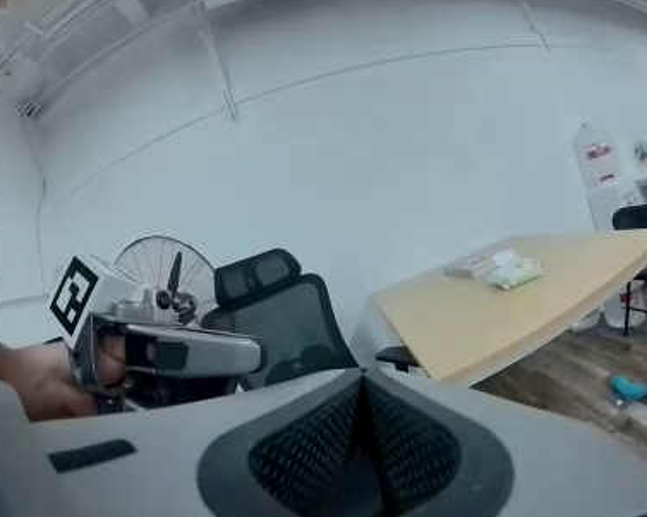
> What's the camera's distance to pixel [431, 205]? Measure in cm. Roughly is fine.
I'd estimate 147 cm.
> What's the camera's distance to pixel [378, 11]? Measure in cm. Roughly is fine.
I'd estimate 145 cm.
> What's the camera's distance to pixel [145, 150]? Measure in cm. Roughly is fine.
I'd estimate 157 cm.
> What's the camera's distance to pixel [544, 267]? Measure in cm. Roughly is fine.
I'd estimate 74 cm.
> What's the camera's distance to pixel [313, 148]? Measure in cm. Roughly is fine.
I'd estimate 150 cm.
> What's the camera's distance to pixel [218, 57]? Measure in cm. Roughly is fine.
I'd estimate 153 cm.
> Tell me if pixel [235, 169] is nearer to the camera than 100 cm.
no
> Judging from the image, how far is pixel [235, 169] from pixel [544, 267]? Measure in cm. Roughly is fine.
roughly 167 cm
